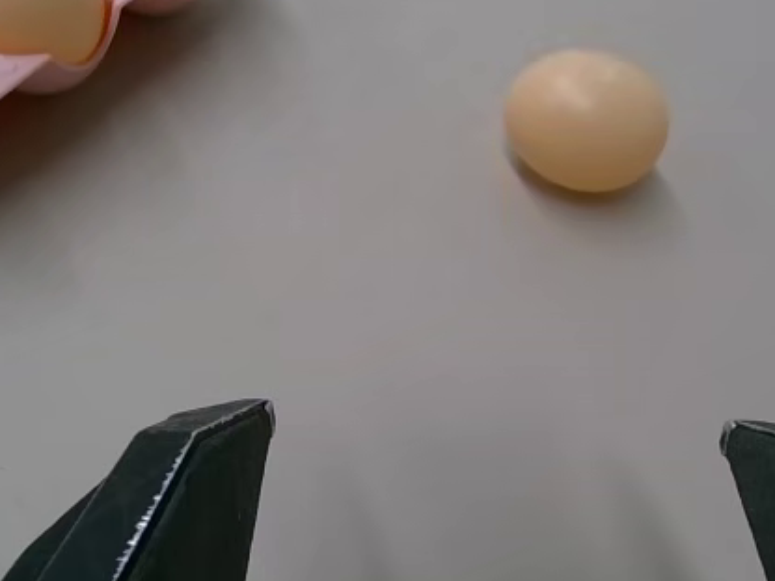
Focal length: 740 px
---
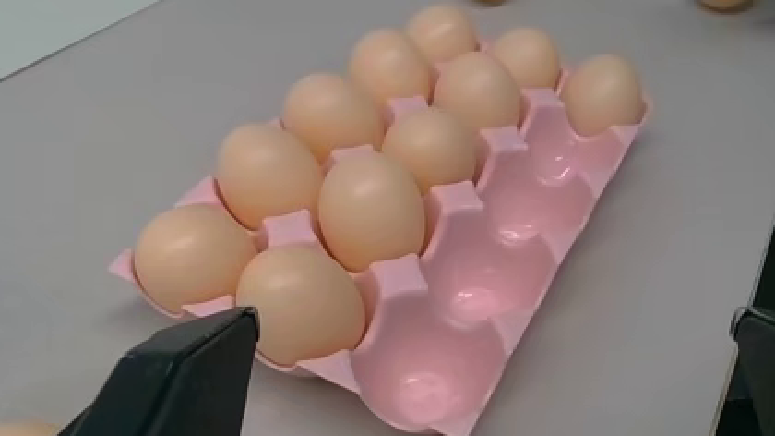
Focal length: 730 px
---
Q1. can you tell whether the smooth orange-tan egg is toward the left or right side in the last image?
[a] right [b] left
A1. b

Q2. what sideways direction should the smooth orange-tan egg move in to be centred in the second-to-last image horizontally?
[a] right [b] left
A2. b

